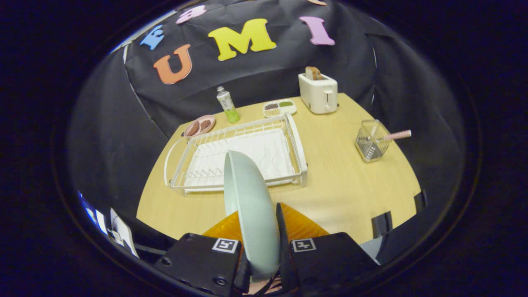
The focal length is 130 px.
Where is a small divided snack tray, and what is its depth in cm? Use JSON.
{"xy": [279, 108], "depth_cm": 62.7}
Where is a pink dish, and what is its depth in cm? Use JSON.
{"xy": [199, 125], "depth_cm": 66.7}
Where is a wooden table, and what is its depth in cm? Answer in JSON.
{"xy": [338, 194], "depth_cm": 27.9}
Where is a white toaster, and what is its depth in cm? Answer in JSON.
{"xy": [318, 94], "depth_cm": 43.5}
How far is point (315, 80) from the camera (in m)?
0.42
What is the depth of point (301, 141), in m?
0.44
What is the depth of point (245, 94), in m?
0.74
